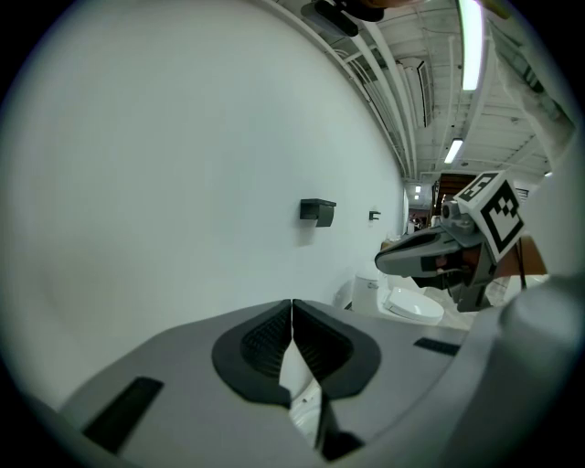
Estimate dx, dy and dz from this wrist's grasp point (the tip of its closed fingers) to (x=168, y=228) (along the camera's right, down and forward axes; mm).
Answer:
(-362, -68, 213)

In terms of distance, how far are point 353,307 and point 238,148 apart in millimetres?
1274

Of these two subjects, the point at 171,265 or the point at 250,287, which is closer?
the point at 171,265

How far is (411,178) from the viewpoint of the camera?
339.2 centimetres

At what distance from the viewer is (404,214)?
4303mm

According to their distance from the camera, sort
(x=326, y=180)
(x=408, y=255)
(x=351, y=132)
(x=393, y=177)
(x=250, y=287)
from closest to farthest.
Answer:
(x=408, y=255) → (x=250, y=287) → (x=326, y=180) → (x=351, y=132) → (x=393, y=177)

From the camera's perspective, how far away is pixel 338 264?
102.5cm

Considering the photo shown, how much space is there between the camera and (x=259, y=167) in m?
0.495

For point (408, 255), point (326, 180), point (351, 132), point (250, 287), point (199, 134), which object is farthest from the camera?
point (351, 132)

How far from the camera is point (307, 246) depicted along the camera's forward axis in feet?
2.436

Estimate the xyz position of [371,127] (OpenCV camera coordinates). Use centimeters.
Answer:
(102.4, -134.4, 135.6)

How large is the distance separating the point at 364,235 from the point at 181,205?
148.9cm

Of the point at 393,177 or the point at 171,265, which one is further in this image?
the point at 393,177

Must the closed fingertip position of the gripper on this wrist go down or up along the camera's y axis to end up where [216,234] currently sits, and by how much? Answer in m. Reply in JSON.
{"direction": "up", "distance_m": 0.048}

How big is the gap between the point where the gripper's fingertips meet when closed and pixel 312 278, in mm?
747

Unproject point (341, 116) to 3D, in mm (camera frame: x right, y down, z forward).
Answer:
(393, -909, 853)

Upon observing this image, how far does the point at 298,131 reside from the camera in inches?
23.47

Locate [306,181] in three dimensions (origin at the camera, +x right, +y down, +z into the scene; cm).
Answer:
(8.0, -26.3, 67.5)

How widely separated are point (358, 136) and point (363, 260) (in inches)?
51.34

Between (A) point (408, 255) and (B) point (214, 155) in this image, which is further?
(B) point (214, 155)

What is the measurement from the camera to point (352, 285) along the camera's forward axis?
51.91 inches

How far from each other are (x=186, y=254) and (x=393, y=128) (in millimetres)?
2981

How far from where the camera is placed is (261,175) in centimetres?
50.8

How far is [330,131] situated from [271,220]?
740 millimetres

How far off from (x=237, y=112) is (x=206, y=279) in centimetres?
60.7

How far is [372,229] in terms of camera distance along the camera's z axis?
1.552m

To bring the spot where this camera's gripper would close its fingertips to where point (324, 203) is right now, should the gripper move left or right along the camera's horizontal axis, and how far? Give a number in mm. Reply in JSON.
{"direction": "right", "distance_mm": 152}
